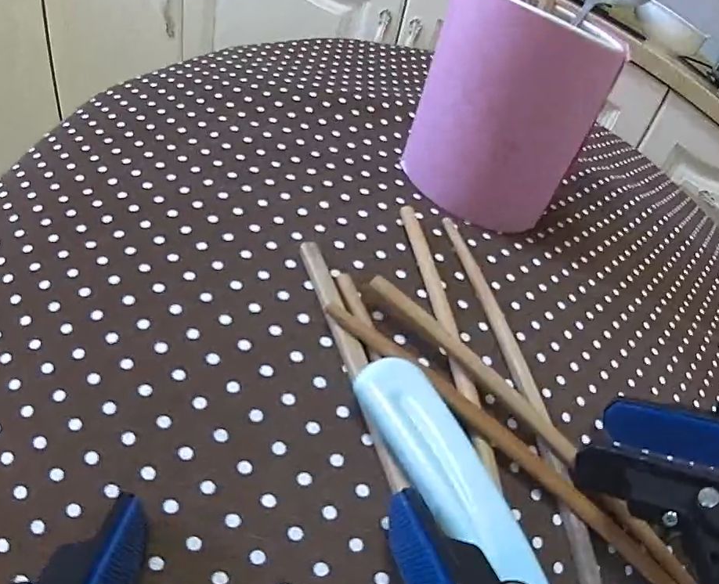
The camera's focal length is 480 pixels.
pixel (96, 198) z-depth: 19.3 cm
distance from camera to pixel (32, 308): 14.7 cm
camera range to pixel (202, 539): 11.3 cm
